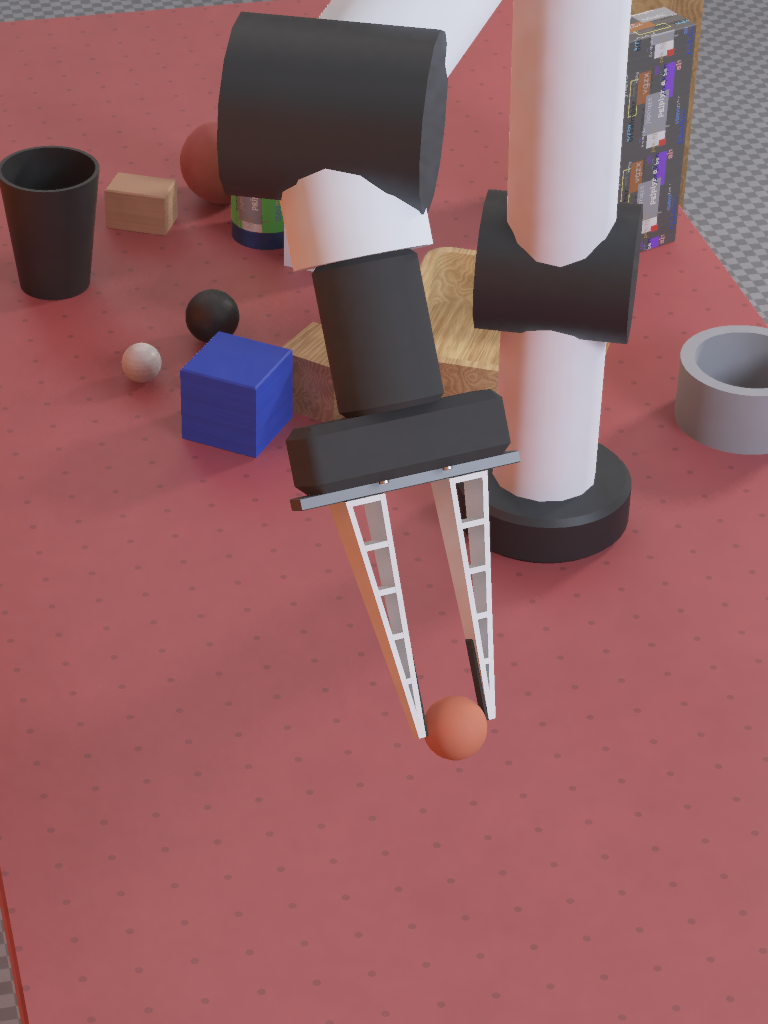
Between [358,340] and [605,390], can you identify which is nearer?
[358,340]

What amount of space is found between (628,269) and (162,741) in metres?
0.399

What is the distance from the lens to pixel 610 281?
1543 mm

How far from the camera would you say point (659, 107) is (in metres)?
1.934

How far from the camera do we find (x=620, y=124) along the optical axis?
1.496 meters

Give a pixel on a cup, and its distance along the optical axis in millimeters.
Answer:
(51,218), 1870 millimeters

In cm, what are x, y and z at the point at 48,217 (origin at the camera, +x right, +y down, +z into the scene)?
(-24.7, -21.7, 186.9)

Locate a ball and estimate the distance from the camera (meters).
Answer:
(141, 362), 1.807 meters

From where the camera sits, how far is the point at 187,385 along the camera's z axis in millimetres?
1737

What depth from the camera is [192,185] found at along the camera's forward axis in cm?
202.8

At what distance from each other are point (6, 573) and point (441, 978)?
448 mm

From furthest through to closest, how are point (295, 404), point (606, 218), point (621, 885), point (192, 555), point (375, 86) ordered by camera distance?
point (295, 404), point (192, 555), point (606, 218), point (621, 885), point (375, 86)

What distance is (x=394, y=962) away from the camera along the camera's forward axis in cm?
135.1

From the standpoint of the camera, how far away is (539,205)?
4.975ft

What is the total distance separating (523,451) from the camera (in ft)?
5.359

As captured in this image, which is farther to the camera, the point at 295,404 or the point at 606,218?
the point at 295,404

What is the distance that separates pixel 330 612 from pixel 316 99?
0.501 meters

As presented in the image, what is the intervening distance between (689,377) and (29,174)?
53.0 cm

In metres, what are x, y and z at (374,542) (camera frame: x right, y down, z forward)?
(-0.005, 0.015, 1.217)
